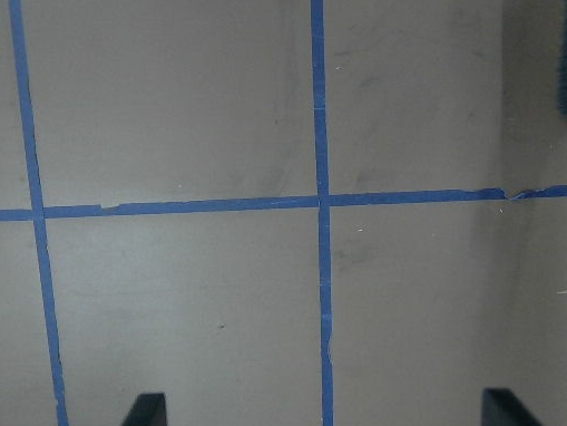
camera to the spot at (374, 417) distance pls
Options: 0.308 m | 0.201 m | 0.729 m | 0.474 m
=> 0.474 m
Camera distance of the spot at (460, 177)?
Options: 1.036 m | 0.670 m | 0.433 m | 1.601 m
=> 0.433 m
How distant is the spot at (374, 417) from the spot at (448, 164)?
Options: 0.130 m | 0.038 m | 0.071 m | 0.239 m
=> 0.239 m
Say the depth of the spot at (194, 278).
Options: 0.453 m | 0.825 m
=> 0.453 m
